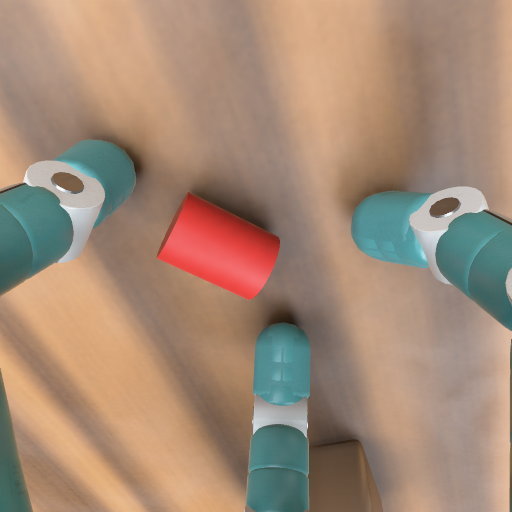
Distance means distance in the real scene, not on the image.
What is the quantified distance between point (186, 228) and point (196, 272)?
0.01 metres

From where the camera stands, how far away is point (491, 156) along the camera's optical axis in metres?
0.12

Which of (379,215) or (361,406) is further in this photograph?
(361,406)

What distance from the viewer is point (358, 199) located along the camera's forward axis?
0.13 m

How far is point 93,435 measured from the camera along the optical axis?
199 millimetres

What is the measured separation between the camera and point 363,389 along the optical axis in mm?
175

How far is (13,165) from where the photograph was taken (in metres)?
0.13

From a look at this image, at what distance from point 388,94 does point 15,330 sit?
0.14 m

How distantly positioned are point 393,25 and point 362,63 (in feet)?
0.03

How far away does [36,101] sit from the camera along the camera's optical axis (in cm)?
11.8

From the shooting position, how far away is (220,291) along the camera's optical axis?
0.495 ft

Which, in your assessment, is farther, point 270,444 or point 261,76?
point 270,444

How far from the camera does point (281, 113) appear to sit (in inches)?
4.61

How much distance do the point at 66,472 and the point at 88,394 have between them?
0.200ft

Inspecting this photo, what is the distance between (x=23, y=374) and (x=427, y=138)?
0.540ft

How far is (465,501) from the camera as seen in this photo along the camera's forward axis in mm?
217

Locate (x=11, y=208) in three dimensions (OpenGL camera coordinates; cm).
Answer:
(-4.4, 0.9, -8.3)

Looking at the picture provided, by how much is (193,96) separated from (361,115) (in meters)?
0.04

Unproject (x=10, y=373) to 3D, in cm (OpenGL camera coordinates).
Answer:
(-9.5, -4.5, -17.8)

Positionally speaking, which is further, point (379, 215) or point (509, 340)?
point (509, 340)

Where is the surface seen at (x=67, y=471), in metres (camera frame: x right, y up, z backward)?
(-0.088, -0.101, -0.216)

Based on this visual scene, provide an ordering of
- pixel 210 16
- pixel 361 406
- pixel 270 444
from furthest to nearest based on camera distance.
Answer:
pixel 361 406 → pixel 270 444 → pixel 210 16

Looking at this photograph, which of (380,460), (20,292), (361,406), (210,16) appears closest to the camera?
(210,16)
